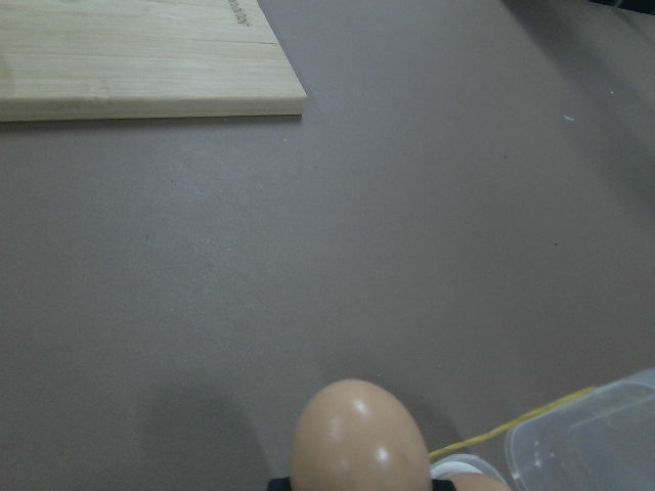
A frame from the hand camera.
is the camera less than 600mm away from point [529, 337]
yes
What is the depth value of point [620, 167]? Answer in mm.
494mm
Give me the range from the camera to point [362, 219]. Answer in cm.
33cm
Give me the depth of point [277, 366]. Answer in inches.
10in
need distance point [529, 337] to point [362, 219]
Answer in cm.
14cm
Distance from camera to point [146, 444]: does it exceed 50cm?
no
